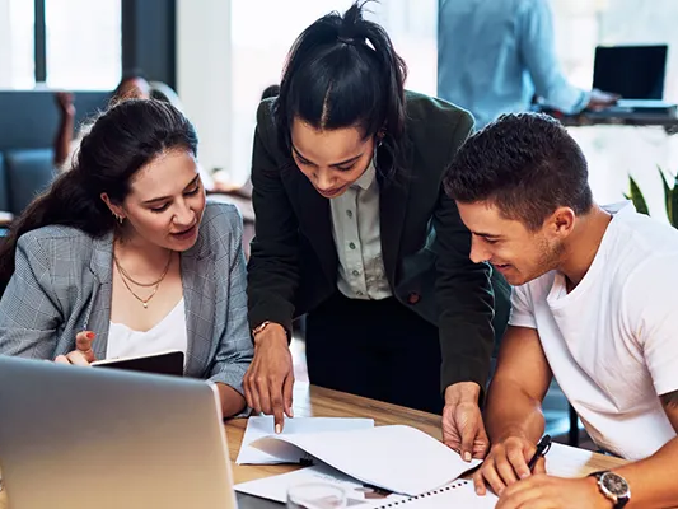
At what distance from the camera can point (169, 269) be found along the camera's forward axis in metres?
2.08

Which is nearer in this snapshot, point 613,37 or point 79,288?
point 79,288

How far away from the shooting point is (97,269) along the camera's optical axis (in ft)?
6.55

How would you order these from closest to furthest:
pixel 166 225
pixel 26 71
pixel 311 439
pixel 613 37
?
pixel 311 439 → pixel 166 225 → pixel 613 37 → pixel 26 71

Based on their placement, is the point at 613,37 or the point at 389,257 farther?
the point at 613,37

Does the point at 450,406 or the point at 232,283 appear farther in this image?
the point at 232,283

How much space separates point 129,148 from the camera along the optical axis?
197 cm

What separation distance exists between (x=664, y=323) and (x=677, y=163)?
3.54 m

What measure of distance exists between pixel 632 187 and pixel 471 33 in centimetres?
107

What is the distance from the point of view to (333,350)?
7.64ft

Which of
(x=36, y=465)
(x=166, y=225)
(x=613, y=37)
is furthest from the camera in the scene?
(x=613, y=37)

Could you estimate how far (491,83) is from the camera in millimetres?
4257

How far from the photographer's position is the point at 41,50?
7243mm

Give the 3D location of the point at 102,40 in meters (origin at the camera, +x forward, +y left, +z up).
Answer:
(7.29, 1.47, 1.33)

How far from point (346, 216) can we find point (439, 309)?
0.76 ft

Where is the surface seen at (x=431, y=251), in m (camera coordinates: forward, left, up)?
(2.10, -0.17, 0.01)

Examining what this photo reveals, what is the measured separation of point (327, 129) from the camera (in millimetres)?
1768

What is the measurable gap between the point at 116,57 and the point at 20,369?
249 inches

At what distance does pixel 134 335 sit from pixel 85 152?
12.8 inches

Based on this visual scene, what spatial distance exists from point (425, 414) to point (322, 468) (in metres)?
0.32

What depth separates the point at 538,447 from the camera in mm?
1558

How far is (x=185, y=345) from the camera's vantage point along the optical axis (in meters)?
2.04

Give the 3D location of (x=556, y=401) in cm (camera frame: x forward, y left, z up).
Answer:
(401, -74, -50)
